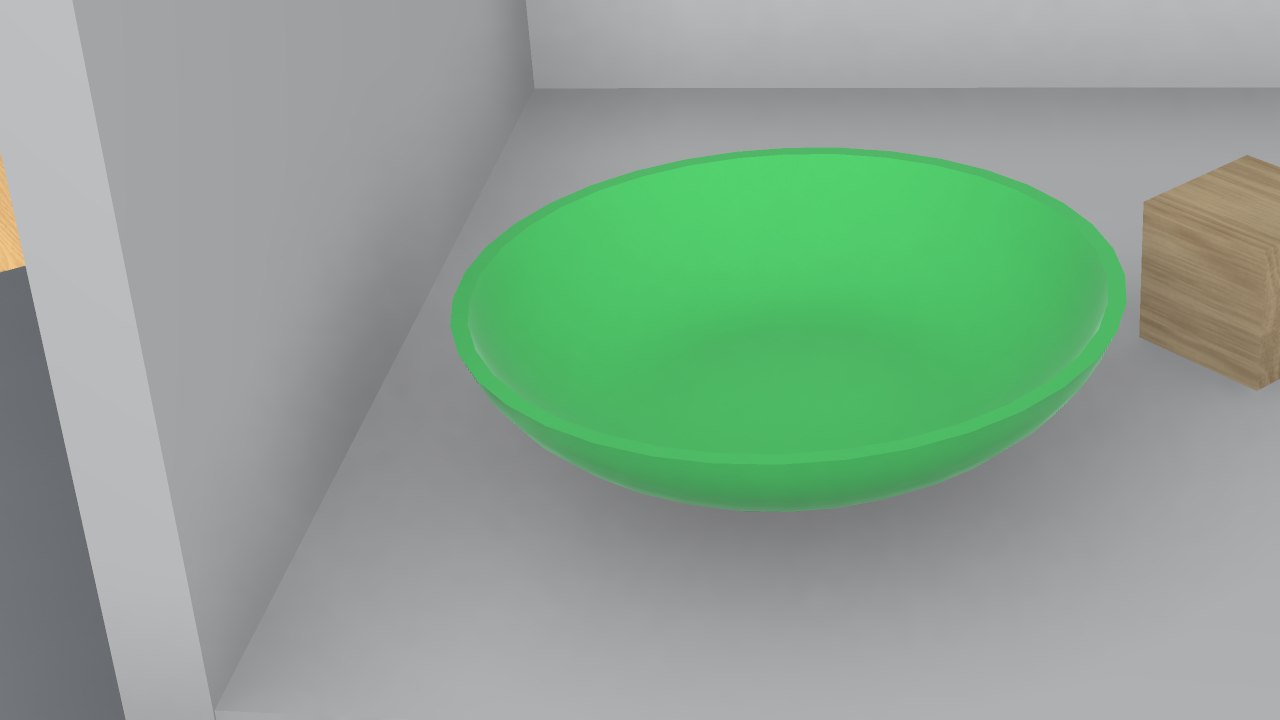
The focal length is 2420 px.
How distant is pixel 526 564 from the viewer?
1.285 ft

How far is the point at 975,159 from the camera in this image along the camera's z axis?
0.51m

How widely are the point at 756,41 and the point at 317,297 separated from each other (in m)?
0.17

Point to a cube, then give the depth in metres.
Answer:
[1216, 271], 0.420 metres

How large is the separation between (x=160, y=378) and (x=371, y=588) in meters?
0.07

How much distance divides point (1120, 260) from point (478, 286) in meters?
0.13

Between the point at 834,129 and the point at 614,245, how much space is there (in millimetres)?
98

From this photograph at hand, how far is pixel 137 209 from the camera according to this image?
330 mm

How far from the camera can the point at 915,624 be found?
14.55 inches

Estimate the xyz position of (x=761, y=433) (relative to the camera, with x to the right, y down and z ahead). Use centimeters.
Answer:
(2.1, 1.3, 41.4)

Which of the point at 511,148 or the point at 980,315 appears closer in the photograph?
the point at 980,315

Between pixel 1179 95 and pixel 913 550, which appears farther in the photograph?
pixel 1179 95

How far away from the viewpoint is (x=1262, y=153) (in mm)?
506

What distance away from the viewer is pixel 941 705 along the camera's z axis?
0.35 meters

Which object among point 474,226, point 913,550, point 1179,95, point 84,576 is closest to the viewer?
point 913,550

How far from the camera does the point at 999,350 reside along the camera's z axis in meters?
0.43

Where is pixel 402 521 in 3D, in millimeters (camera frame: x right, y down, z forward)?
(-40, 27, 406)

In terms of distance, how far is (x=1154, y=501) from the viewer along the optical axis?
39.4 cm
